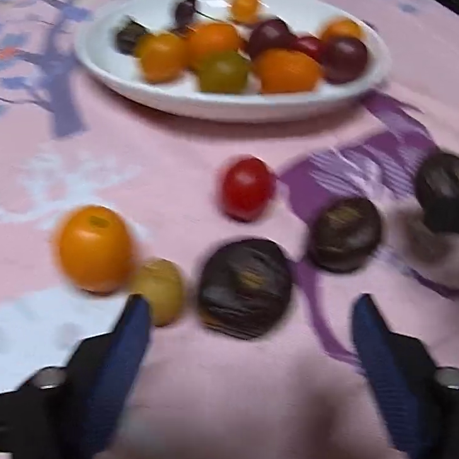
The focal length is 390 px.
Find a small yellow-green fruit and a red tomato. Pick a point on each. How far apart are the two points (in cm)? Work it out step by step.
Small yellow-green fruit: pixel (160, 290), depth ≈ 14.8 cm
Red tomato: pixel (247, 186), depth ≈ 18.8 cm
Gap across the image ≈ 5.5 cm
Depth gap = 18.8 - 14.8 = 4.0 cm
Total distance = √(gap across the image² + depth gap²) = √(5.5² + 4.0²) = 6.8 cm
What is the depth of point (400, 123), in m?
0.272
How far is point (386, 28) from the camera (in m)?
0.409
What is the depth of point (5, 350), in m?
0.137
